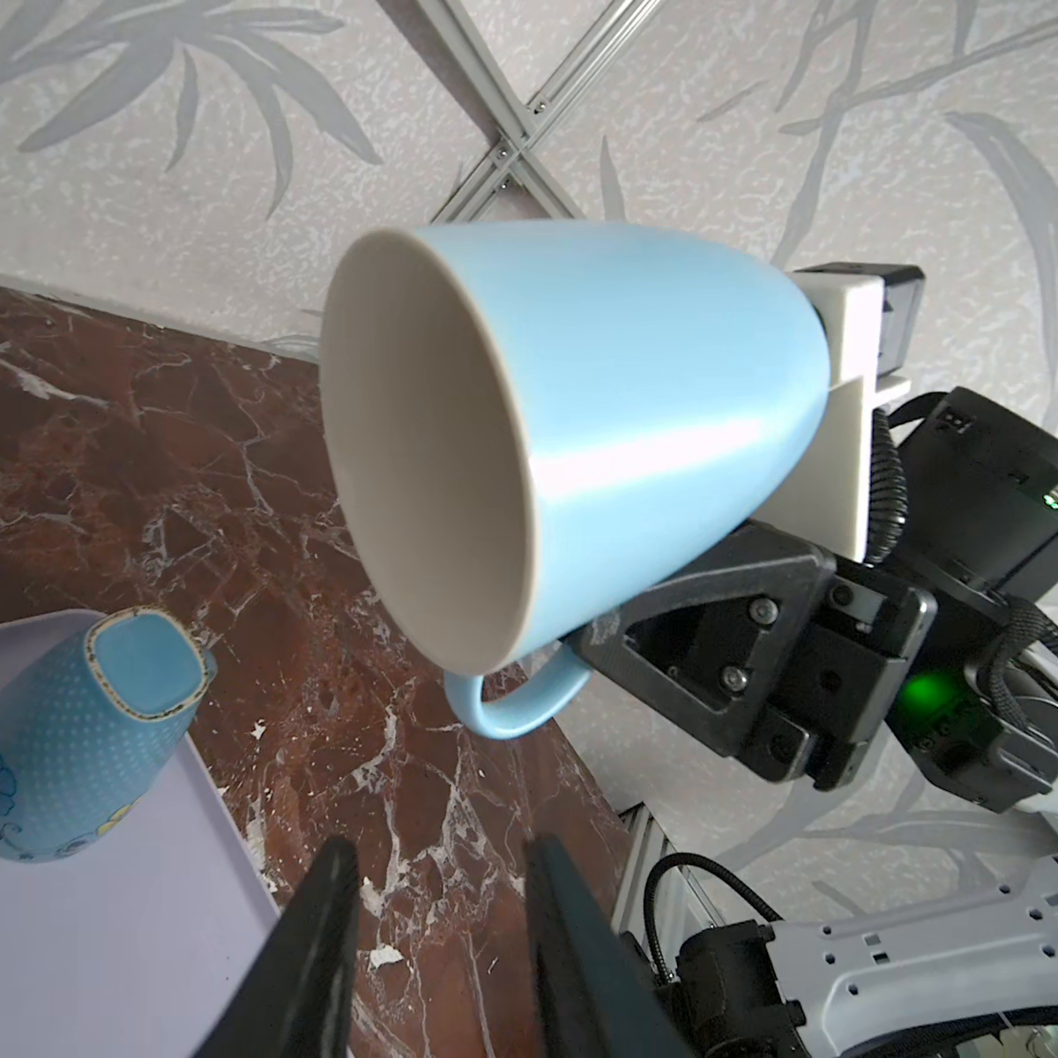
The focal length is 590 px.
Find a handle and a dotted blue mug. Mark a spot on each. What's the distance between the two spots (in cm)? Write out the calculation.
Handle: at (506, 718), depth ≈ 15.7 cm
Dotted blue mug: at (65, 751), depth ≈ 24.1 cm
Difference in the image plane ≈ 17.4 cm
Depth difference = 24.1 - 15.7 = 8.4 cm
Total distance = √(difference in the image plane² + depth difference²) = √(17.4² + 8.4²) = 19.3 cm
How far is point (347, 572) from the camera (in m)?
0.599
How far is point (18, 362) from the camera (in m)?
0.445
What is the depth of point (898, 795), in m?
0.652
